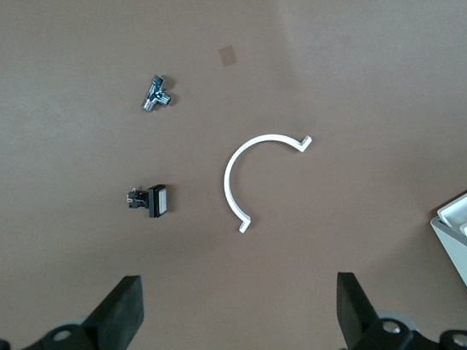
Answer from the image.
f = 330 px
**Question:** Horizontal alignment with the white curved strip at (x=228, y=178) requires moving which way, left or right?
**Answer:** left

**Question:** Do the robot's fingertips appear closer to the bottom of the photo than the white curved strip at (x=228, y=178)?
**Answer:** yes

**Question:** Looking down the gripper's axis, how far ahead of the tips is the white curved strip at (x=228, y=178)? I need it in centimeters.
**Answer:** 39.6 centimeters

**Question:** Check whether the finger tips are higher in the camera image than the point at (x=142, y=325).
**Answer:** yes

